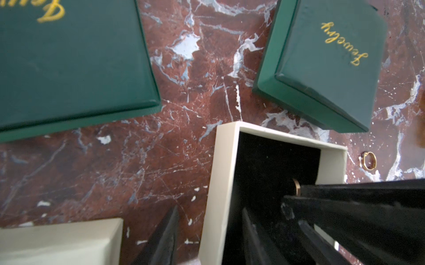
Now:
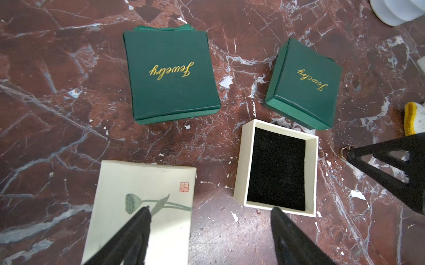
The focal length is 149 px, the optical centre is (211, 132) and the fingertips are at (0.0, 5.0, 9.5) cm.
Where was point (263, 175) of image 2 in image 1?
[252, 216]
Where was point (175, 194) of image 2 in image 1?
out of view
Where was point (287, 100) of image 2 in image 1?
[301, 83]
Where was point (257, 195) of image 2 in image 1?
[240, 255]
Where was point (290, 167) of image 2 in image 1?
[293, 198]
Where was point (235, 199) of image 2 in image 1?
[201, 263]
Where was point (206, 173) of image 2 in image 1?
[148, 224]
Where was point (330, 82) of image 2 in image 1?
[372, 49]
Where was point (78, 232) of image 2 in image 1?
out of view
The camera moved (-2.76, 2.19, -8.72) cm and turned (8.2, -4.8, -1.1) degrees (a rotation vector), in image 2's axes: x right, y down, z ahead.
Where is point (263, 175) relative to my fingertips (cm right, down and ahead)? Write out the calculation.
In image 1: (252, 216)
Lens distortion: small
Without the rotation = (252, 216) rotated by (-8.2, 4.8, 1.1) degrees = (269, 251)
Disparity in y = 251 - 175 = 76 px
Pixels from centre = 251 - 132 = 119 px
Depth = (focal length * move down - pixels from centre * move ahead) / disparity = (149 * 2.19 - 119 * (-8.72)) / 76 = (326.31 - (-1037.68)) / 76 = 1363.99 / 76 = 17.9 cm
Right of the camera ≈ 6.3 cm
Down from the camera ≈ 4.9 cm
Offset = (right, down, depth) - fingertips = (6.3, 4.9, 17.9) - (0.0, 5.0, 9.5) = (6.3, -0.1, 8.4) cm
Between the fingers? no
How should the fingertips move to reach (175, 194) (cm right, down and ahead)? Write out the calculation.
In image 1: out of view, so can't triangulate
Depth by eye ≈ 14.5 cm
Right of the camera ≈ -3.5 cm
Down from the camera ≈ 5.7 cm
Offset = (right, down, depth) - fingertips = (-3.5, 5.7, 14.5) - (0.0, 5.0, 9.5) = (-3.5, 0.7, 5.0) cm
Between the fingers? no
